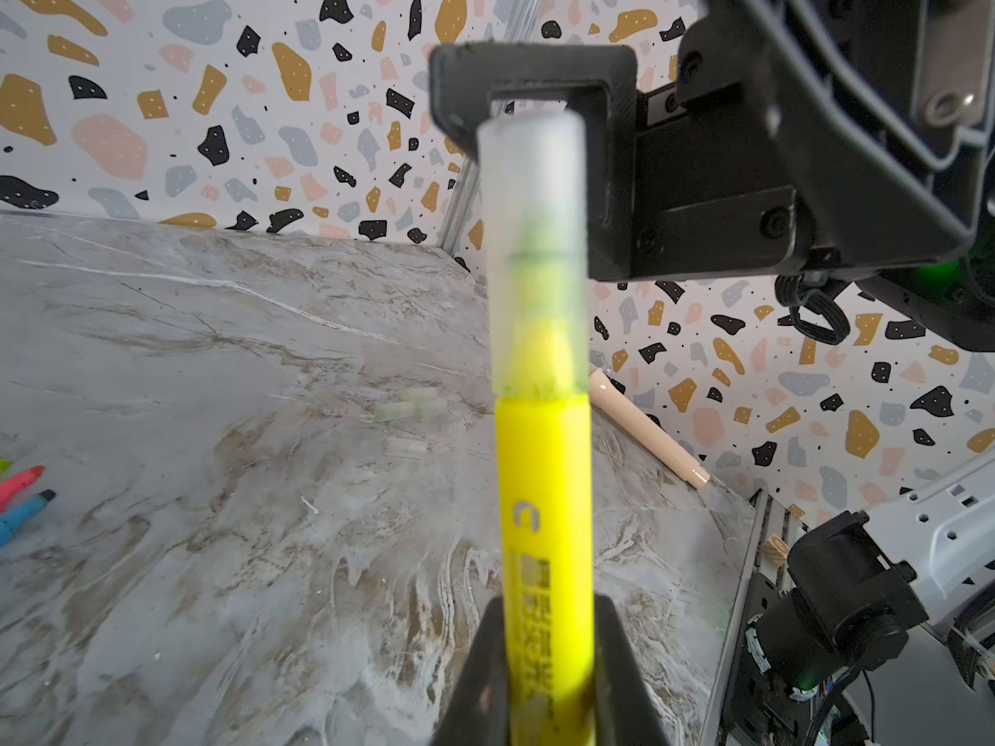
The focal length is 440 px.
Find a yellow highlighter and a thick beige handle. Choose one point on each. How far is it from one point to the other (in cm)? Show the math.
Yellow highlighter: at (558, 518), depth ≈ 6.5 cm
Thick beige handle: at (610, 400), depth ≈ 61.5 cm
Offset in the image plane ≈ 7.4 cm
Depth offset = 61.5 - 6.5 = 55.0 cm
Distance = sqrt(offset in the image plane^2 + depth offset^2) = sqrt(7.4^2 + 55.0^2) = 55.5 cm
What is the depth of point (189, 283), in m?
0.438
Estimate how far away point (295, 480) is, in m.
0.327
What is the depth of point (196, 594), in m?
0.245
